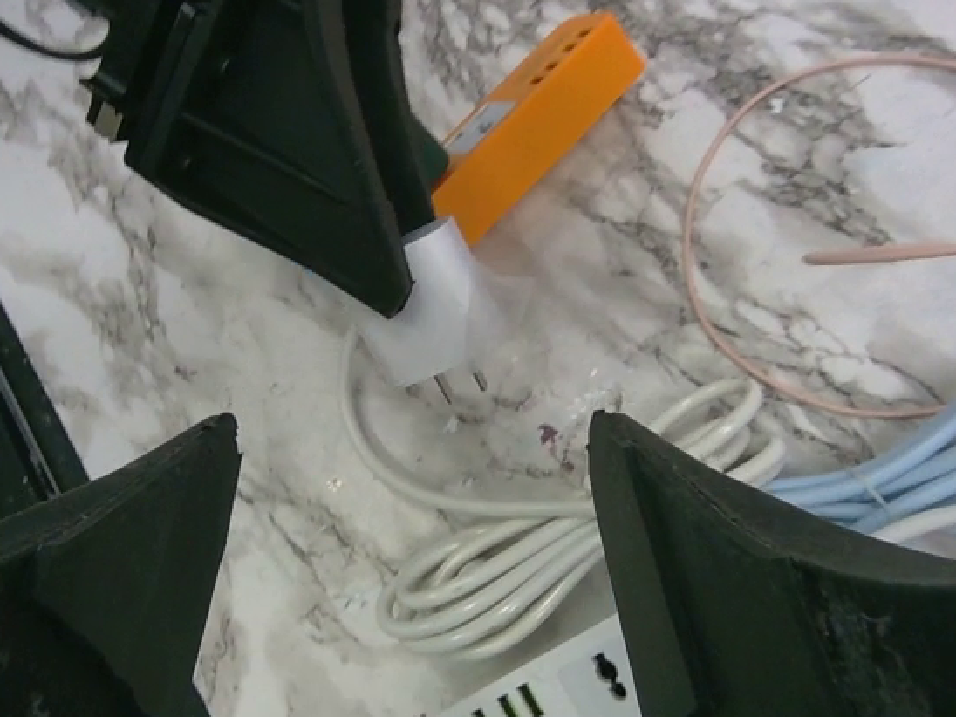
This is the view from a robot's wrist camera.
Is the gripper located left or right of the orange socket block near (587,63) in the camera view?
Left.
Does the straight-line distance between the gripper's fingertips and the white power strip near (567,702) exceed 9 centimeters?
Yes.
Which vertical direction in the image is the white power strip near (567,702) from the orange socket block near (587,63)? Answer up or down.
Down.
